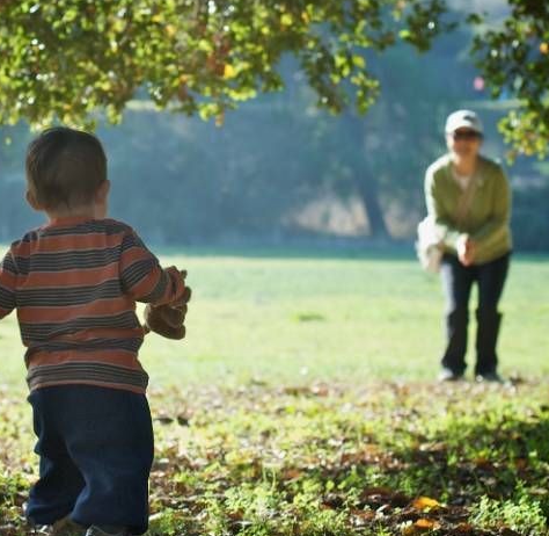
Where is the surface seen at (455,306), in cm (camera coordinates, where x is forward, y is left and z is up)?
(1980, -149, -32)

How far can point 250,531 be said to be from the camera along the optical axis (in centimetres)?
950

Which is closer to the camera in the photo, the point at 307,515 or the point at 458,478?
the point at 307,515

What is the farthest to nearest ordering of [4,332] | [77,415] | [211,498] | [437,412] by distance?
1. [4,332]
2. [437,412]
3. [211,498]
4. [77,415]

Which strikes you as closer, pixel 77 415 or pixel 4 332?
pixel 77 415

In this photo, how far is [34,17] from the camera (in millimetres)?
15180

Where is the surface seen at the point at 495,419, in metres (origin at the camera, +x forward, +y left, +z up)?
(15.71, -1.44, -0.98)

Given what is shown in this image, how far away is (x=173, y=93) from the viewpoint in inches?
628

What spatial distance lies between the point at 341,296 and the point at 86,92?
28.6m

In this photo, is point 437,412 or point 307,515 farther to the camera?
point 437,412

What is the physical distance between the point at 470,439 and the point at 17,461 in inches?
114

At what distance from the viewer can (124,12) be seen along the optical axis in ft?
51.2

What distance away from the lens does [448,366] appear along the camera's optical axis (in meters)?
20.6

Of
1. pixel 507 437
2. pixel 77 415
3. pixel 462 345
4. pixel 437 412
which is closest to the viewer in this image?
pixel 77 415

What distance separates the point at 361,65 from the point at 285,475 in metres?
4.82

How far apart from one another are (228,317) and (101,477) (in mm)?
28362

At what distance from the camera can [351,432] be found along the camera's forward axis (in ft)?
48.7

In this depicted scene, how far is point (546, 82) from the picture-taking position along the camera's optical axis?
683 inches

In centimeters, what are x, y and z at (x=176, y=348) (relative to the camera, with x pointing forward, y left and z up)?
(2967, 120, -99)

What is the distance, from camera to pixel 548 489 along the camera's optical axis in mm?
11358

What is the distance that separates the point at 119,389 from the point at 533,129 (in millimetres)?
10676

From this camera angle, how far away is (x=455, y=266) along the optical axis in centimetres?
1966

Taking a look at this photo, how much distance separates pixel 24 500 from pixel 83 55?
5058mm
